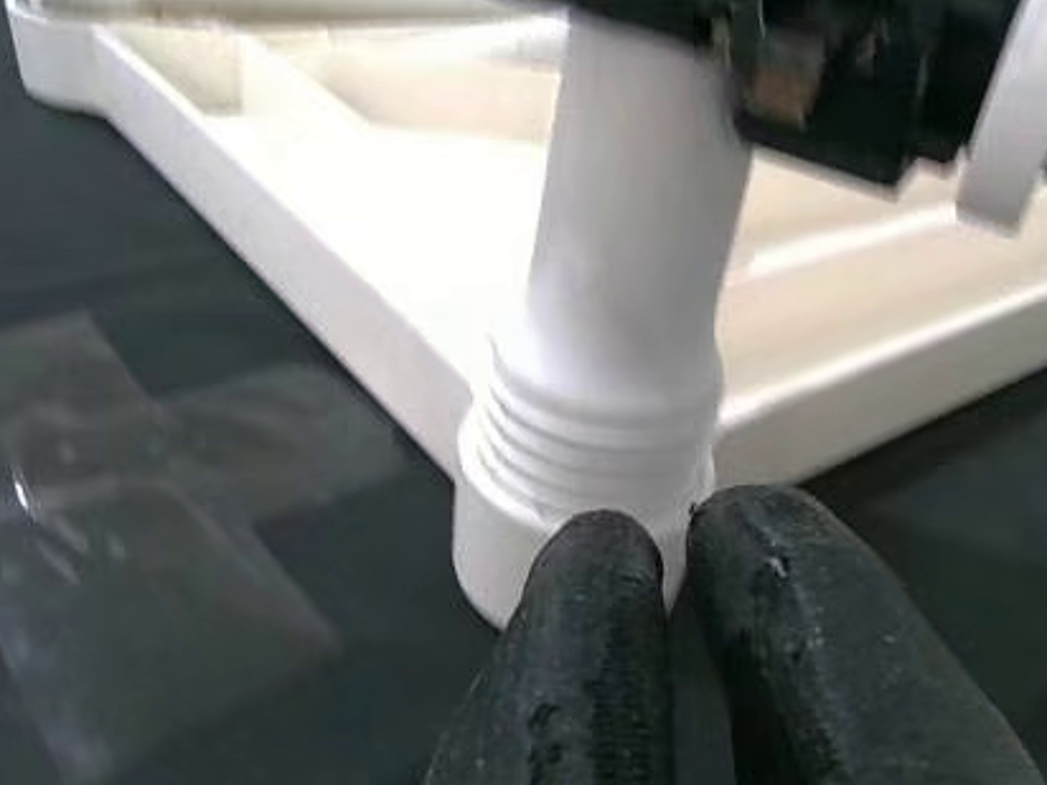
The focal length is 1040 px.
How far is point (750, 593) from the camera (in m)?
0.078
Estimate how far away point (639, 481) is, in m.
0.193
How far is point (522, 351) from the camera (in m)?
0.189
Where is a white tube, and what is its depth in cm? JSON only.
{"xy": [598, 405], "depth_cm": 18.5}
